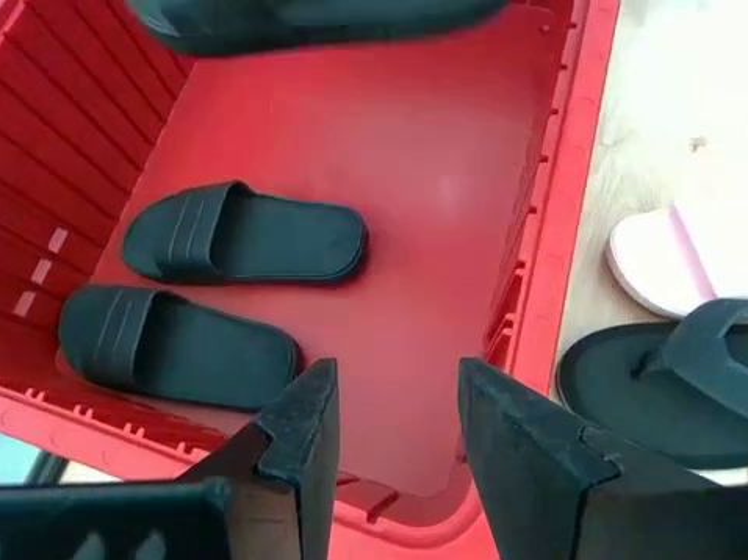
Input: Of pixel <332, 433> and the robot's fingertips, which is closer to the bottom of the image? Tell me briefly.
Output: Pixel <332, 433> is nearer the bottom of the image than the robot's fingertips.
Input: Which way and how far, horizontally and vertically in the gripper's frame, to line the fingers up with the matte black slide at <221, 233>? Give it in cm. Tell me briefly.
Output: Shift 13.0 centimetres left and 5.5 centimetres down.
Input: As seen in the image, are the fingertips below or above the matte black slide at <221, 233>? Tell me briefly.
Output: The fingertips appear below the matte black slide at <221, 233> in the image.
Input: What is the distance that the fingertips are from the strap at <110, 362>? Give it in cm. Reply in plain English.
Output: Straight-line range from the fingertips to the strap at <110, 362>: 37.8 centimetres.
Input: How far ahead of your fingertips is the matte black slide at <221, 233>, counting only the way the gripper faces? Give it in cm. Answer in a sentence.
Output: Along the gripper's pointing direction, the matte black slide at <221, 233> lies ahead of the fingertips by 34.9 centimetres.
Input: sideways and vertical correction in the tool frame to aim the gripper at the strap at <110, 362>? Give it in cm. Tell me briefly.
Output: Move 21.3 centimetres left and 14.6 centimetres down.
